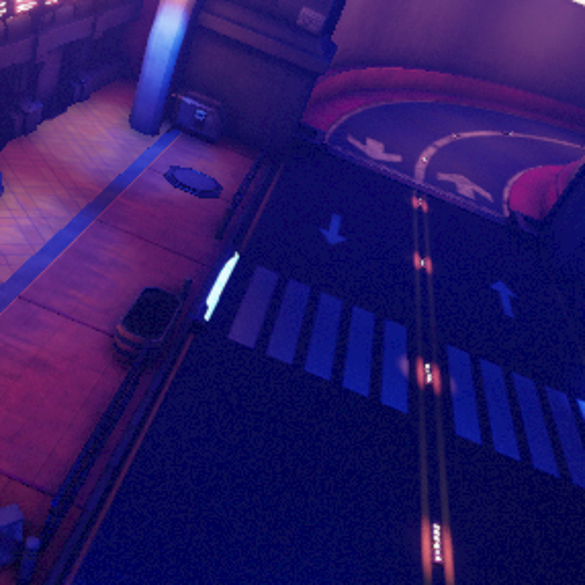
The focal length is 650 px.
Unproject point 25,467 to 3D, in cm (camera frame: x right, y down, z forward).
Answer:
(-465, 301, 1051)

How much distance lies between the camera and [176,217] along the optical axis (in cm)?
2113

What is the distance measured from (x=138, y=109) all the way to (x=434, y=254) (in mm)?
12572

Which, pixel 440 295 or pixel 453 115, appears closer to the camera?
pixel 440 295

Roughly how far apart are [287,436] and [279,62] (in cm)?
1798

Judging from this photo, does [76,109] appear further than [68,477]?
Yes

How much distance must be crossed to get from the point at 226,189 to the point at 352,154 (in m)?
11.7

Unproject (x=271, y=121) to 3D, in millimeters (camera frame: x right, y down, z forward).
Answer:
(-1144, -6690, 28959)

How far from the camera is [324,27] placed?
27.8 metres

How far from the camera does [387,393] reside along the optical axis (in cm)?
1769

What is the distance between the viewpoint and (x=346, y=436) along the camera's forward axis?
15411 millimetres

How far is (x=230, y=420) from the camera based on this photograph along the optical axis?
14192mm

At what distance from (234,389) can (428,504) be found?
4.99 meters

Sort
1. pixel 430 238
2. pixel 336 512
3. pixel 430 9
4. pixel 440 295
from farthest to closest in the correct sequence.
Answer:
1. pixel 430 9
2. pixel 430 238
3. pixel 440 295
4. pixel 336 512

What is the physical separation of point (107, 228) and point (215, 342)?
5154mm

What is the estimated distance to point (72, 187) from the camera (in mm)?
20127

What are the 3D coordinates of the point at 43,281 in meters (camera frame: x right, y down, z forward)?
(-6.03, -0.28, 15.44)

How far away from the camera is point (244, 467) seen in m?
13.1

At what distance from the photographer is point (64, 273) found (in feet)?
52.7

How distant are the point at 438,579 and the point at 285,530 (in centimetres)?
321

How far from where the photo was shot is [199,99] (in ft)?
90.3

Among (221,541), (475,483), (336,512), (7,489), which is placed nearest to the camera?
(7,489)

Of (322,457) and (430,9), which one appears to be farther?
(430,9)
